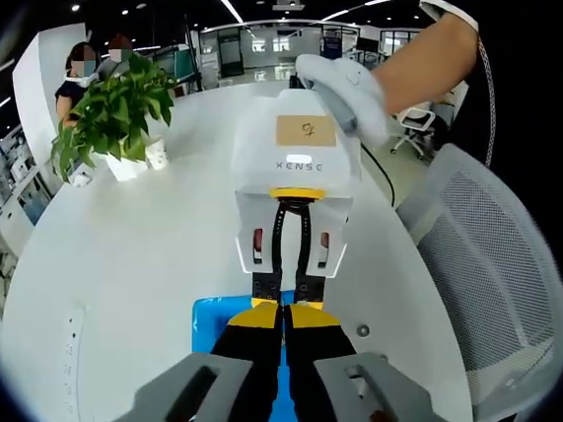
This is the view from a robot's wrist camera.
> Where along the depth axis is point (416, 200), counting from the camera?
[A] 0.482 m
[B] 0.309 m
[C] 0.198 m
B
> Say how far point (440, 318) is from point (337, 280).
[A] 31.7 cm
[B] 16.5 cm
B
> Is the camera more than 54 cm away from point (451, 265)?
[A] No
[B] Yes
A
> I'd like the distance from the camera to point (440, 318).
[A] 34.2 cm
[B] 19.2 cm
B
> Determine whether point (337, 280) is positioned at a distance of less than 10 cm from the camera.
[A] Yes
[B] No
B
